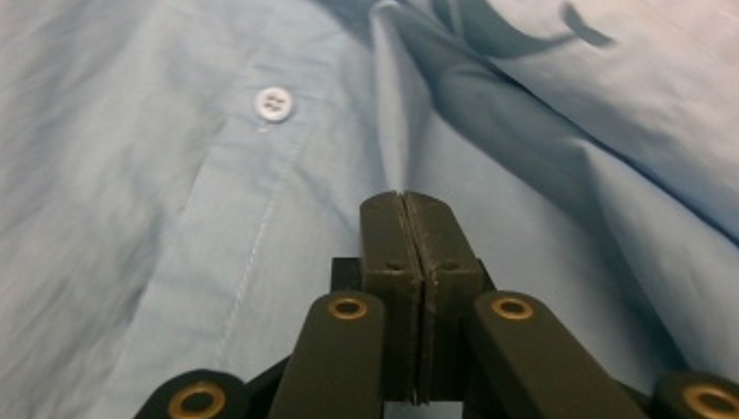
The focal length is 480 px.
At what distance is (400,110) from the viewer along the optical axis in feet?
0.502

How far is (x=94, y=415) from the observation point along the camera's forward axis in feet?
0.320

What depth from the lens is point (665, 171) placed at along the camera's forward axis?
13.3cm

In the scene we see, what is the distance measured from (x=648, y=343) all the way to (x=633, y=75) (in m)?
0.075

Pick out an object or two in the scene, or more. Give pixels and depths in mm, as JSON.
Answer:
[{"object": "white button", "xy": [273, 103], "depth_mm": 158}, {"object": "dark whale emblem", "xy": [487, 22], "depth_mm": 157}]

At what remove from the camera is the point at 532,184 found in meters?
0.147

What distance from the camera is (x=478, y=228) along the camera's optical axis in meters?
0.139

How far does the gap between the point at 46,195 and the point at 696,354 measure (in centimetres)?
16.9

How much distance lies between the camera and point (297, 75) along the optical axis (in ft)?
0.537

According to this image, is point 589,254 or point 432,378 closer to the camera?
point 432,378

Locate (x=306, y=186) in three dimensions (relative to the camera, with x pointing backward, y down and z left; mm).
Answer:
(-138, -7, 18)

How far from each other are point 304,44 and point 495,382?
0.140m

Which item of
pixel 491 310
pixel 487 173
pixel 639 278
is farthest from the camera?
pixel 487 173

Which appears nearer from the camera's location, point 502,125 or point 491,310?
point 491,310

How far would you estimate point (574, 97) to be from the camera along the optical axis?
0.486ft

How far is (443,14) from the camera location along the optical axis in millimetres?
164

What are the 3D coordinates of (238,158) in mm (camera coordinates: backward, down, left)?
(-143, -16, 40)

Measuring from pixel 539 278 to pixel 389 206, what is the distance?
5.7cm
